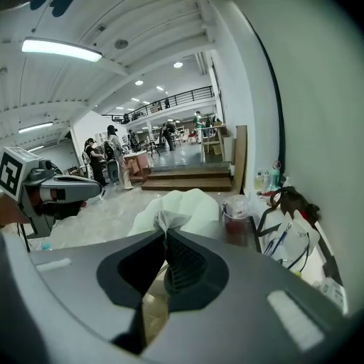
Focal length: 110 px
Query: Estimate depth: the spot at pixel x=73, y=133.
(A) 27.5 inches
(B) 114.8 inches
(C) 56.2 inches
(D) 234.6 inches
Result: B
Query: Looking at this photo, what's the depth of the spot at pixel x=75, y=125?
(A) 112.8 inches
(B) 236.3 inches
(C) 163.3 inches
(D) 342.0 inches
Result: A
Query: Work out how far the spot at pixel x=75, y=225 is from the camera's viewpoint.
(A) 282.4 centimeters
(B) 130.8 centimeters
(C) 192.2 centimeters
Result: B
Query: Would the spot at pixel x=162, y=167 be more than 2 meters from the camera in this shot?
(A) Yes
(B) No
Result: A
